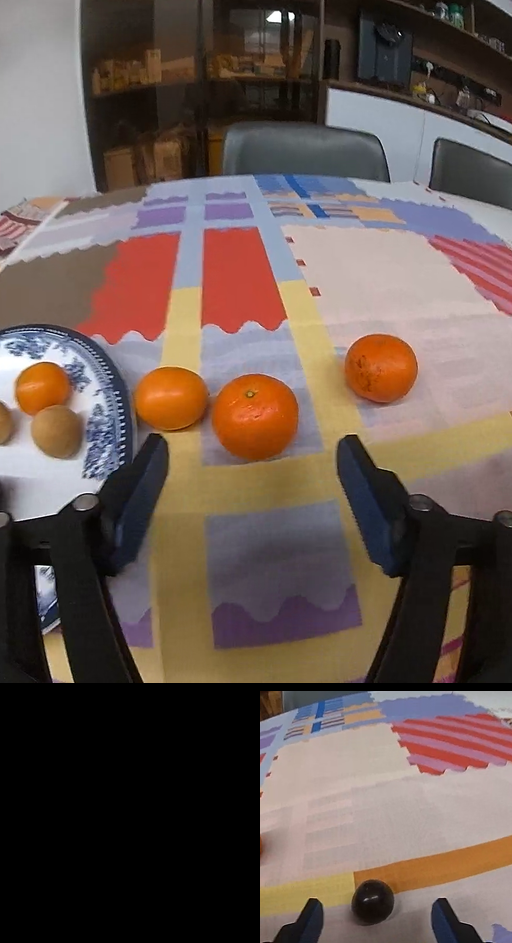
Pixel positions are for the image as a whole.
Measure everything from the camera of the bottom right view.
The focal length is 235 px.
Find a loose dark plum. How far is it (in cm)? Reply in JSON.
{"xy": [372, 902], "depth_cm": 12.9}
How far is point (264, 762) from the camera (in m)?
0.326
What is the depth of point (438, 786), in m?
0.222
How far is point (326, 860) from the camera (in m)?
0.180
